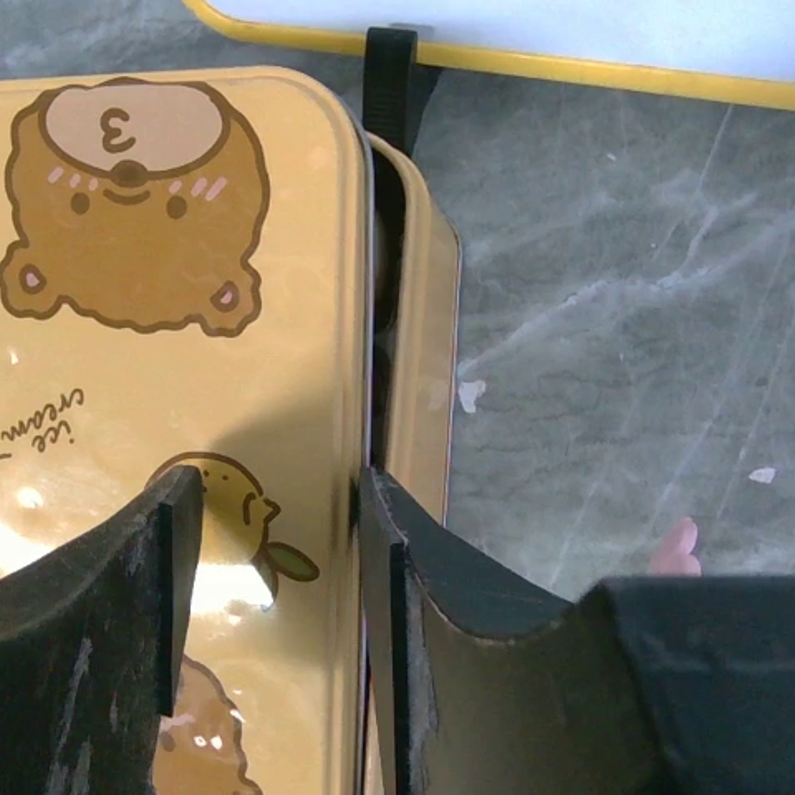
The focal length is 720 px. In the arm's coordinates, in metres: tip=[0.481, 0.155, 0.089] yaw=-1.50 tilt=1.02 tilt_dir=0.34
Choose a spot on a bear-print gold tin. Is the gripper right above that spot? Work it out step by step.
Bear-print gold tin: at (7, 285)
Going straight down, the gripper lands at: (278, 484)
Error right in the image ≈ -0.058 m
Error up in the image ≈ 0.044 m
Image right, in the arm's axes = (cos(yaw), sin(yaw)) = (cos(-1.50), sin(-1.50)) = (0.071, -0.997)
Image up, in the arm's axes = (-sin(yaw), cos(yaw)) = (0.997, 0.071)
Move = error right × image right + error up × image up = -0.058 × (0.071, -0.997) + 0.044 × (0.997, 0.071) = (0.040, 0.061) m
Goal = tip + move = (0.481, 0.155) + (0.040, 0.061) = (0.521, 0.216) m
Distance to move = √(0.040² + 0.061²) = 0.073 m
Lined up (within 0.02 m)? 0.073 ≥ 0.02, so no
